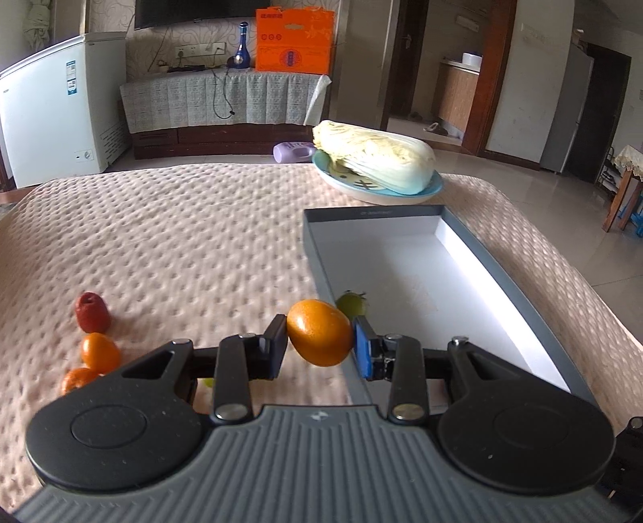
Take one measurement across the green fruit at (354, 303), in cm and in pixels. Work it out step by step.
Physical size ≈ 2.4 cm
Endpoints: (344, 293), (365, 314)
Size in pixels = √((365 - 344)² + (314 - 293)²) = 30 px
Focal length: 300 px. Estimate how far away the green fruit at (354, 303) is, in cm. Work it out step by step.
Depth = focal length × physical size / size in pixels = 300 × 2.4 / 30 = 24.0 cm
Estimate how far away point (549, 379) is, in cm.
18.4
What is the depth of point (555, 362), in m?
0.180
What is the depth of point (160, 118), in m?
1.455
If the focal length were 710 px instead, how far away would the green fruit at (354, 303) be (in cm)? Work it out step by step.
Depth = focal length × physical size / size in pixels = 710 × 2.4 / 30 = 56.8 cm
